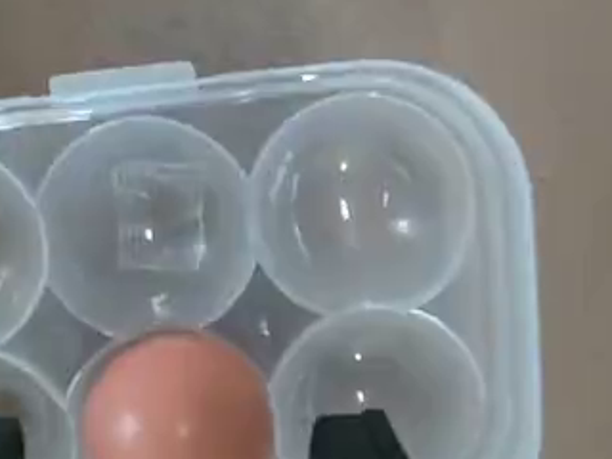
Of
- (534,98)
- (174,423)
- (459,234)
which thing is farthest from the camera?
(534,98)

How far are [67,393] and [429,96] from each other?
0.106 meters

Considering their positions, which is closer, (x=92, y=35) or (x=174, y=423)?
(x=174, y=423)

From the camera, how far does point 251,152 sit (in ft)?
0.542

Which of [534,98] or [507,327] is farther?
[534,98]

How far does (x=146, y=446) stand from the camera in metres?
0.148

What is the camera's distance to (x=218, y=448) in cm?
14.9

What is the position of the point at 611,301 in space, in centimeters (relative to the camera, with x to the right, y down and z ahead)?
(7.8, 1.8, 20.2)

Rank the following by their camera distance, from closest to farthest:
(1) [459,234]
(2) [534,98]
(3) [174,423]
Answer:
(3) [174,423]
(1) [459,234]
(2) [534,98]

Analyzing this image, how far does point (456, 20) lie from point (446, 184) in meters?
0.048

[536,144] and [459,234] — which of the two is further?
[536,144]

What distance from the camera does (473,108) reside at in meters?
0.151

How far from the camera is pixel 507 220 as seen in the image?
6.27 inches

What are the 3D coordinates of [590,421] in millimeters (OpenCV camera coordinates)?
(74, 51, 207)

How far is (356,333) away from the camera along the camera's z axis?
0.177 m

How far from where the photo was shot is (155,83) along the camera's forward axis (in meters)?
0.148

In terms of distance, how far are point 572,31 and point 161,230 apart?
11.4 cm

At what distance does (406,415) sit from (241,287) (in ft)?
0.167

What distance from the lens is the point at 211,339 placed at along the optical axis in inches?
6.49

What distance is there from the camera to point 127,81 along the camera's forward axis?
14.8 centimetres

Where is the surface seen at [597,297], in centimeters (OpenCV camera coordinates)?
(7.5, 1.7, 20.2)

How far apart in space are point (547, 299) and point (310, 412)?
0.229 feet

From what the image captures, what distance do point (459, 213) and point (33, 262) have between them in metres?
0.097
